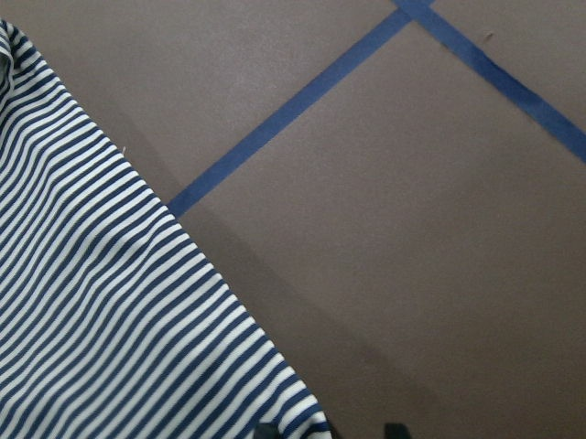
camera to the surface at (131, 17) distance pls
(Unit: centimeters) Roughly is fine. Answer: About 24 centimeters.
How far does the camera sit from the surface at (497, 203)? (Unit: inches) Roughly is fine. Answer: 7 inches from the camera.
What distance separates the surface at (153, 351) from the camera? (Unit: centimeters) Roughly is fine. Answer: Roughly 18 centimeters.
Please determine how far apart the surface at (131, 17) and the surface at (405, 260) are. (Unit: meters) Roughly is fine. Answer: That's roughly 0.21 meters.
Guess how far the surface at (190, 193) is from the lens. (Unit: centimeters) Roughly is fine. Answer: I'd say 21 centimeters.
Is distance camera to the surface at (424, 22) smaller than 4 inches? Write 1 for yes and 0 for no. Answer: 0
